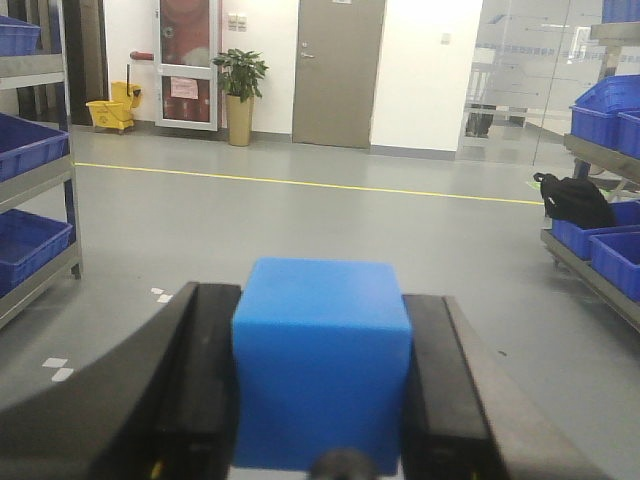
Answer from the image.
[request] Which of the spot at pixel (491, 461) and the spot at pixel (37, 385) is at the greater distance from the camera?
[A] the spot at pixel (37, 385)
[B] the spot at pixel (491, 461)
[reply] [A]
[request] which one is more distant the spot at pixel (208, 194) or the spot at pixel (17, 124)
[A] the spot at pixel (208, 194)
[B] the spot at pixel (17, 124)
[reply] [A]
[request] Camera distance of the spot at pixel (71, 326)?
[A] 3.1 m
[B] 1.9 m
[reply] [B]
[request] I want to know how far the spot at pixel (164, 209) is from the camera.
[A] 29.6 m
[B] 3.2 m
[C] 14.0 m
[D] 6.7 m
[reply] [B]
